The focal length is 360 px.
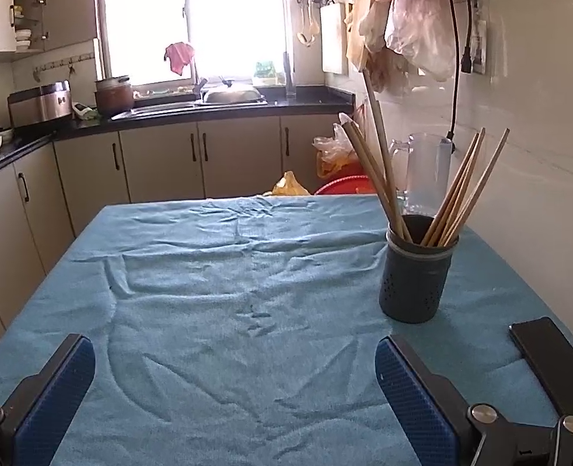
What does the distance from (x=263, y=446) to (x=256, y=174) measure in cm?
146.5

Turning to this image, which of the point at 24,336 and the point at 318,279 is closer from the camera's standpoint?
the point at 24,336

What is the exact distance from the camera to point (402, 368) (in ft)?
0.312

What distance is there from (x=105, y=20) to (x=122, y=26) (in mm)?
119

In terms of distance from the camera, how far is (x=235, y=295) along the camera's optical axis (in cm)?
42.9

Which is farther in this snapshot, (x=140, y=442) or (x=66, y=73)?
(x=66, y=73)

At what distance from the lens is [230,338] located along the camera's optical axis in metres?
0.361

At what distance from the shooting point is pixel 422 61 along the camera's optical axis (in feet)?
2.422

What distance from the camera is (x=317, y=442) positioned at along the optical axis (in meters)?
0.251

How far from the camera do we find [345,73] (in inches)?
62.29

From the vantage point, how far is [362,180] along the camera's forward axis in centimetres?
111.8

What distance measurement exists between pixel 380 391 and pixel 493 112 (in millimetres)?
627

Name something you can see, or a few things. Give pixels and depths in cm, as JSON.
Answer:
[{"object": "bench", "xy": [239, 374], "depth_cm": 31.8}]

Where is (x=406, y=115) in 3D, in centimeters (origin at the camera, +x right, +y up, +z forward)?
(38.6, 36.4, 104.8)

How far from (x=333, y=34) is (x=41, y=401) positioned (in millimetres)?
1841

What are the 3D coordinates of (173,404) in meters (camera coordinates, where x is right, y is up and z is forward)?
(-0.095, -0.151, 0.277)

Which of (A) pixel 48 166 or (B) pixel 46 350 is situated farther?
(A) pixel 48 166

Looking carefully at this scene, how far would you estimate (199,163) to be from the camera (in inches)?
62.28
